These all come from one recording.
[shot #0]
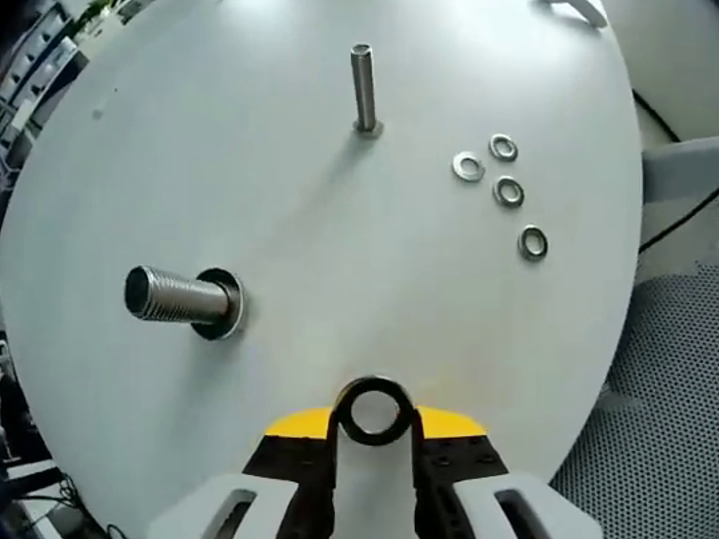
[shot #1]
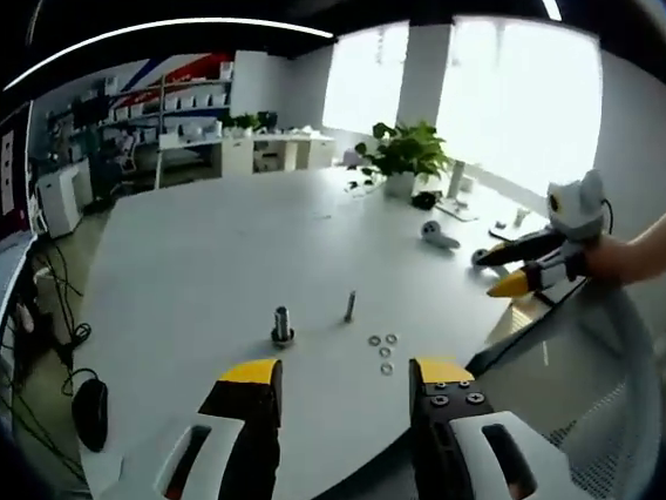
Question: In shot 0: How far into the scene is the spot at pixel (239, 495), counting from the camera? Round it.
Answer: Roughly 2 inches.

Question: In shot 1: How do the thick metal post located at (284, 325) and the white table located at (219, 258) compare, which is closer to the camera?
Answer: The thick metal post.

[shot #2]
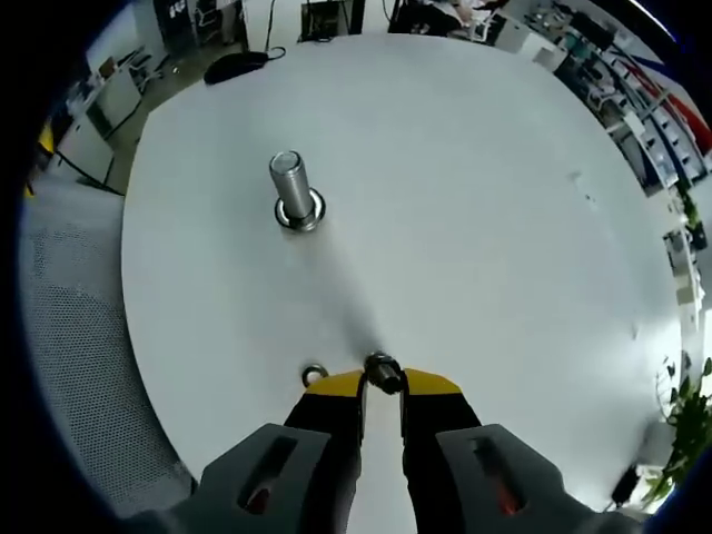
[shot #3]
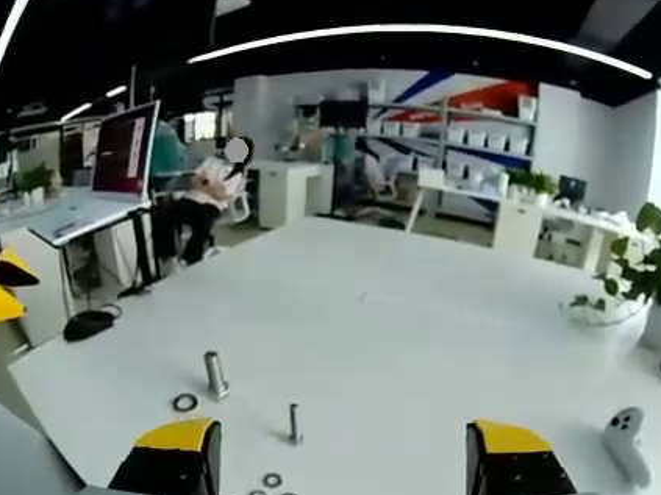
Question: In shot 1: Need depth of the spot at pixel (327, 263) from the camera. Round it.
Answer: Roughly 21 inches.

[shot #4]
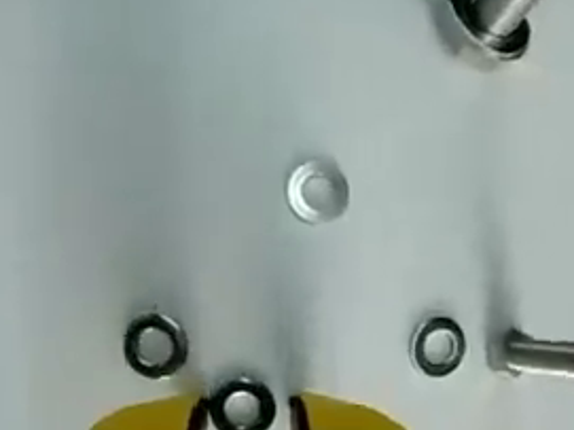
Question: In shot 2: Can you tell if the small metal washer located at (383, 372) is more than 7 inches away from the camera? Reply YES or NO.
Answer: NO.

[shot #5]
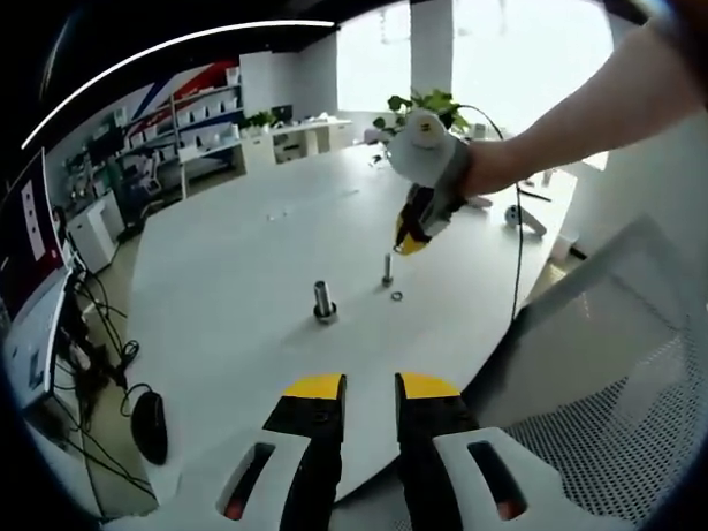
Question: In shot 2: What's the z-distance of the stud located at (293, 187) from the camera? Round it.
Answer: Roughly 5 inches.

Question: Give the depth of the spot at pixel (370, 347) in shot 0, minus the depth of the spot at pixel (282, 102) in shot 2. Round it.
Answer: -3 inches.

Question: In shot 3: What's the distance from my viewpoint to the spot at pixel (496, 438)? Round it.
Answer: Roughly 3 inches.

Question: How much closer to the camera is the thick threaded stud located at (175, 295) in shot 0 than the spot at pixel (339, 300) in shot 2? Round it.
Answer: 3 inches.

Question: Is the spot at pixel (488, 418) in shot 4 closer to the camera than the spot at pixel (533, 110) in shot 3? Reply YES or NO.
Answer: YES.

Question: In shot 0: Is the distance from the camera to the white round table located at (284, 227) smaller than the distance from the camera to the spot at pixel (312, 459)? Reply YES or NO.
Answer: NO.

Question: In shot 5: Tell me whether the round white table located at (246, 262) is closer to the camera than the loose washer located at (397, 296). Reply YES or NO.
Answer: NO.

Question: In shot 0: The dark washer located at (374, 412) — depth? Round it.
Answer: Roughly 5 inches.

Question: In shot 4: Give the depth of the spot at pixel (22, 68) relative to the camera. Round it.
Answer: Roughly 5 inches.

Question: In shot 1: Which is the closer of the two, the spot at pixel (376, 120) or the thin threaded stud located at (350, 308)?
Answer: The thin threaded stud located at (350, 308).

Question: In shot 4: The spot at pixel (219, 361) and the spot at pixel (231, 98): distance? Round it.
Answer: Roughly 3 inches.

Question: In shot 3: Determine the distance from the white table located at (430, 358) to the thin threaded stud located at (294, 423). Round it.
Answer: Roughly 10 inches.

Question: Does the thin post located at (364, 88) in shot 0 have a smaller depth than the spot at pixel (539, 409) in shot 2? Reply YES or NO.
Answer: YES.

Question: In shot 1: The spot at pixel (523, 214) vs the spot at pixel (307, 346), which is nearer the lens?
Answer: The spot at pixel (307, 346).

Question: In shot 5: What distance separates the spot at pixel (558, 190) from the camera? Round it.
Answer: Roughly 33 inches.

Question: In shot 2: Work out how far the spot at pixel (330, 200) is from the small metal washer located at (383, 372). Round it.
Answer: Roughly 5 inches.

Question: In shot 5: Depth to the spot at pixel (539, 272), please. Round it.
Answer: Roughly 16 inches.

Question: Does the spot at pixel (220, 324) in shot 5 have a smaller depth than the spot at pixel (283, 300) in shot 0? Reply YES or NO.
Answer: NO.

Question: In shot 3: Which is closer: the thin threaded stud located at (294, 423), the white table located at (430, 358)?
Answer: The thin threaded stud.

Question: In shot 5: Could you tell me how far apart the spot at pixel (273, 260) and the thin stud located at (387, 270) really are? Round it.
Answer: Roughly 9 inches.

